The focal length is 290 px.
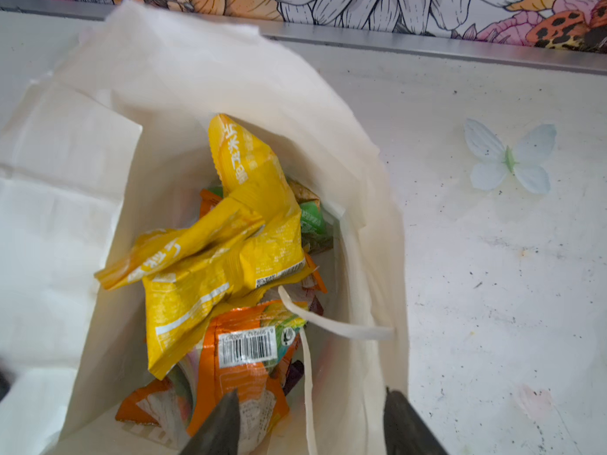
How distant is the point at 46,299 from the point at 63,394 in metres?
0.044

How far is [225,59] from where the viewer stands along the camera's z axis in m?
0.123

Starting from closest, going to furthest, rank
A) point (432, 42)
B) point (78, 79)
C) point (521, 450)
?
point (78, 79), point (521, 450), point (432, 42)

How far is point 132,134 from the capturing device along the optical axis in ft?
0.477

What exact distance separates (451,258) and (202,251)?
286 mm

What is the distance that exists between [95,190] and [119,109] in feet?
0.120

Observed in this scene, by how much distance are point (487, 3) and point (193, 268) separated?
1.389 ft

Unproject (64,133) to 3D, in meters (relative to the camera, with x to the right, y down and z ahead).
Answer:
(-0.098, -0.036, 0.126)

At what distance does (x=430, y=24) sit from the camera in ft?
1.272

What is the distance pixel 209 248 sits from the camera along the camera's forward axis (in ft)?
0.520

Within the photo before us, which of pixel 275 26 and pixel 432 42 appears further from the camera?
pixel 275 26

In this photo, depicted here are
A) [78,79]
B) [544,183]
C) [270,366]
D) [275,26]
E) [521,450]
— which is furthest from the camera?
[275,26]

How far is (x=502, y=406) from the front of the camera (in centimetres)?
30.0

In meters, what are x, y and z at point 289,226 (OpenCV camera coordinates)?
(-0.009, 0.000, 0.181)

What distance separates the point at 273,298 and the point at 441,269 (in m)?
0.223

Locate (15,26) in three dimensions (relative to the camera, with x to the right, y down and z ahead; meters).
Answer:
(-0.431, -0.282, 0.468)

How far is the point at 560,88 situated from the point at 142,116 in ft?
1.479

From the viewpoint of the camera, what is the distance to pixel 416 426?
73 mm

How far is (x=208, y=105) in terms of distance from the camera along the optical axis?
0.163m

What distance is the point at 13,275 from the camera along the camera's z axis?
122 mm

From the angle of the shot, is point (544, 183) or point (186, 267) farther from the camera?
point (544, 183)

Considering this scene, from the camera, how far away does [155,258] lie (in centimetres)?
13.4

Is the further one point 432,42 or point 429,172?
point 432,42
